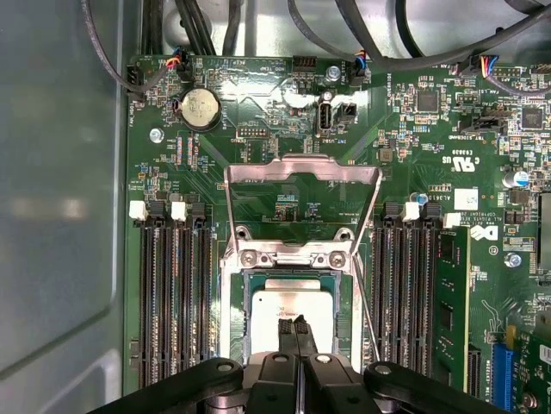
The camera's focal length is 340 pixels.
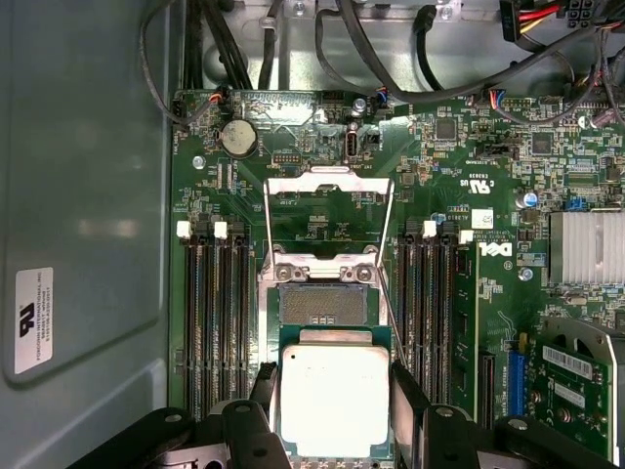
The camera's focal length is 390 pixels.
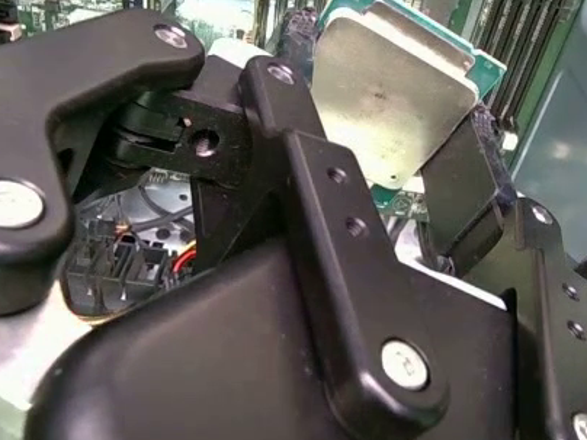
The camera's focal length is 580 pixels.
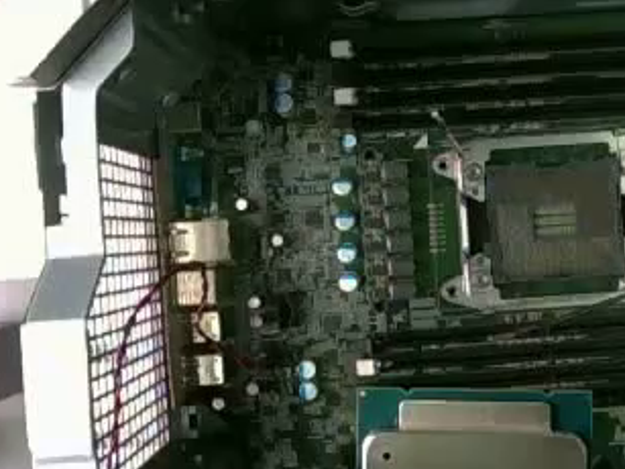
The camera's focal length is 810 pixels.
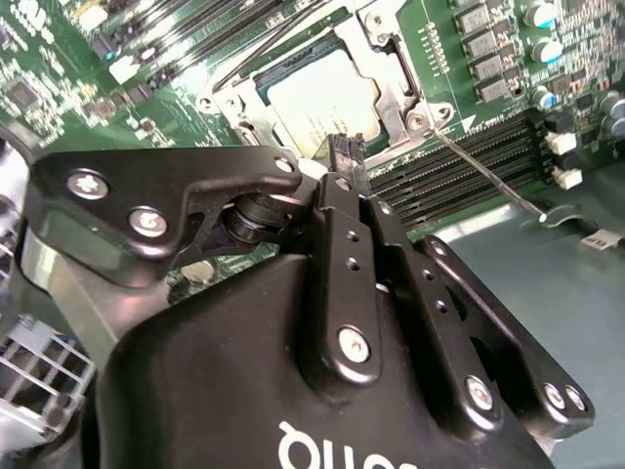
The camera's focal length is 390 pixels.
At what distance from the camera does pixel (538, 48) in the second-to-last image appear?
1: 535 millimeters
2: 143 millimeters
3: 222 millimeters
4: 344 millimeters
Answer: 4
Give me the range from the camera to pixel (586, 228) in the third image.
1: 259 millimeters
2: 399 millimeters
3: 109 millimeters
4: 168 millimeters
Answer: 1
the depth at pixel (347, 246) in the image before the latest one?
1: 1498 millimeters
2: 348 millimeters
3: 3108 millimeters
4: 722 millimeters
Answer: 2
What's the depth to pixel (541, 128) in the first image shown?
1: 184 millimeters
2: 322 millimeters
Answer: 1
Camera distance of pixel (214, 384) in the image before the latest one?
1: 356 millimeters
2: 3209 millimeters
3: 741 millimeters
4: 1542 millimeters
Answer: 1
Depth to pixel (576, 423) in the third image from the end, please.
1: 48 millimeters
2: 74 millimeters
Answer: 2
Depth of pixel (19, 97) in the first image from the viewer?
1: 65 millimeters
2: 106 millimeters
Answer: 2
